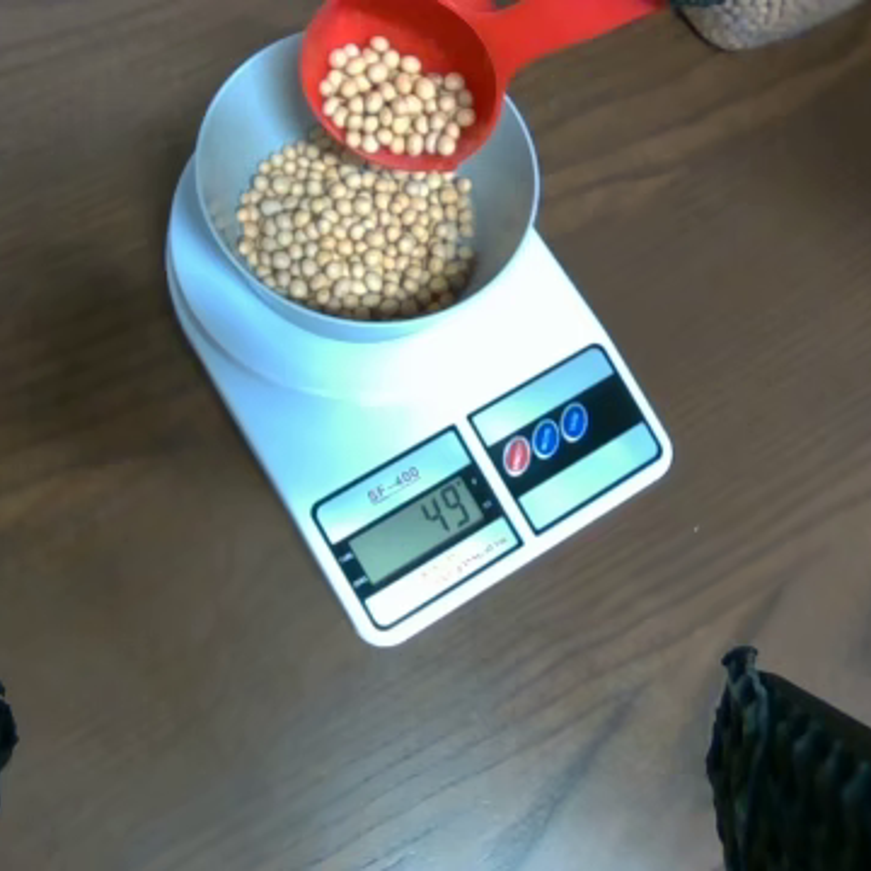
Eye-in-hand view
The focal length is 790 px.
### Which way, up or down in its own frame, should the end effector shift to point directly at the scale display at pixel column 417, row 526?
down

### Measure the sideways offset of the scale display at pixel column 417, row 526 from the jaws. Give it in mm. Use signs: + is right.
+20

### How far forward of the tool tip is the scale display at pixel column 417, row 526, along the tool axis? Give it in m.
0.190

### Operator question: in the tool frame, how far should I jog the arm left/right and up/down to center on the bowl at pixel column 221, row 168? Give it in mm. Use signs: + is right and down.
-52, -34

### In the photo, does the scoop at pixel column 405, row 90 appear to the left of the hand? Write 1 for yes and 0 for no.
0

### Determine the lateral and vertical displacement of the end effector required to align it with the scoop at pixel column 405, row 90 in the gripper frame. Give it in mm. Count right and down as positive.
+12, -61

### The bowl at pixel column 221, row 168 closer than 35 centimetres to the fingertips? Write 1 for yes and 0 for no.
1

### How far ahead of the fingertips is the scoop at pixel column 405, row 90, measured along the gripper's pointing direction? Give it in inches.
7.9

